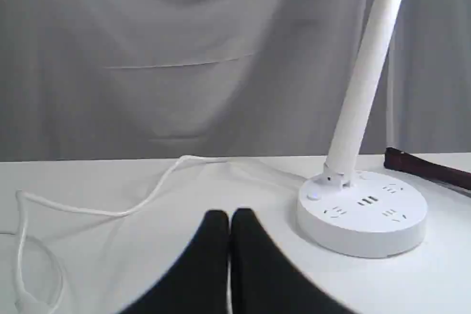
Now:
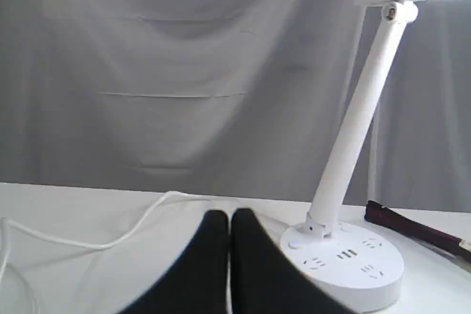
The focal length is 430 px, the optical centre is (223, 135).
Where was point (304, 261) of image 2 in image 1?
[325, 211]
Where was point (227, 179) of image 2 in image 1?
[243, 143]
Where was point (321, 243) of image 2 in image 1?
[340, 192]
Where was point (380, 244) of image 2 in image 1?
[401, 189]
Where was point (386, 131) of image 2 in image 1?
[401, 79]
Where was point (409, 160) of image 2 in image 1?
[427, 107]
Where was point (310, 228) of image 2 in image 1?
[328, 178]
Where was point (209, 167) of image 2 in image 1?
[224, 132]
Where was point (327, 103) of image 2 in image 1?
[338, 56]
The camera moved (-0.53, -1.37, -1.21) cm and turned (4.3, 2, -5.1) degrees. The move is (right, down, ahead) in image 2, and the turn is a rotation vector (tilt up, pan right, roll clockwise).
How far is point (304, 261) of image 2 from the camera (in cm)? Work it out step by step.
Match in image 1: (325, 211)
Lens distortion: small
With the camera's turn undone = (325, 211) rotated by (-4.3, -2, 5.1) degrees = (302, 252)
Shift in y = 252 − 261 = -9 px, too small to triangulate
Depth ≈ 49.2 cm
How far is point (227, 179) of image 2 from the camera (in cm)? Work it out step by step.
Match in image 1: (243, 143)
Lens distortion: small
With the camera's turn undone = (243, 143) rotated by (-4.3, -2, 5.1) degrees = (226, 176)
Shift in y = 176 − 179 = -3 px, too small to triangulate
Depth ≈ 160.5 cm
